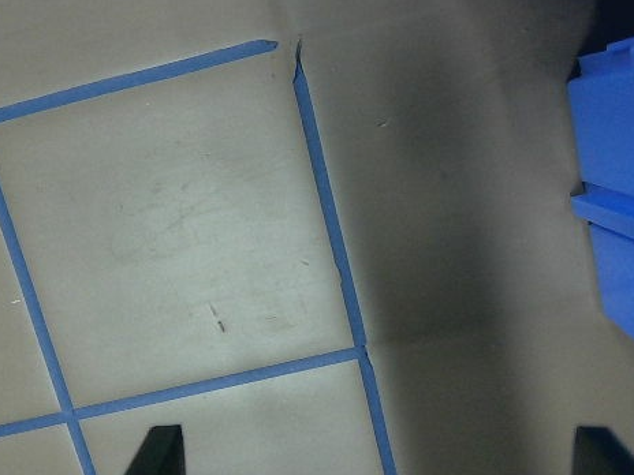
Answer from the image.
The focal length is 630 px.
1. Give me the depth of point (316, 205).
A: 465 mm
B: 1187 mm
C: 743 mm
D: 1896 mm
A
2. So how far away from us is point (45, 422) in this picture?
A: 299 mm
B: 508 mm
B
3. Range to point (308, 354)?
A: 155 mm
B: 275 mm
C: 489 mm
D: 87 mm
C
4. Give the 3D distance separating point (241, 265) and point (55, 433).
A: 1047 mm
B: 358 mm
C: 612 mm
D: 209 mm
D
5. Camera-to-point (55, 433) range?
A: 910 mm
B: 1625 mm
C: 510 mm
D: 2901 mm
C
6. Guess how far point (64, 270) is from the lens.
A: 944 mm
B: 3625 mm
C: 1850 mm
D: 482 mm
D
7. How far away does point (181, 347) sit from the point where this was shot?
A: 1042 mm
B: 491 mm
B
